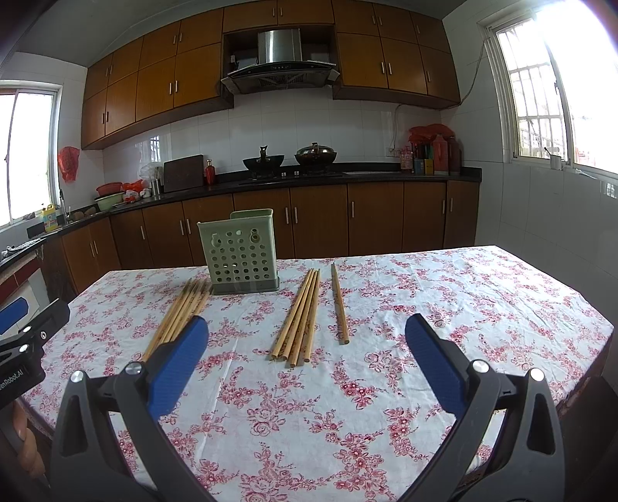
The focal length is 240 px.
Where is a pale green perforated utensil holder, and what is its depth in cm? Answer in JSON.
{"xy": [239, 245], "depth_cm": 39.8}
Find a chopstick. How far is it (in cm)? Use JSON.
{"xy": [316, 286], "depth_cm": 43.9}
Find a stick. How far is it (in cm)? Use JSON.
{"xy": [333, 269], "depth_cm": 51.1}
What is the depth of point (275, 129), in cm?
186.2
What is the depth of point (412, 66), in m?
1.38
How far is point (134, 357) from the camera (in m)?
0.25
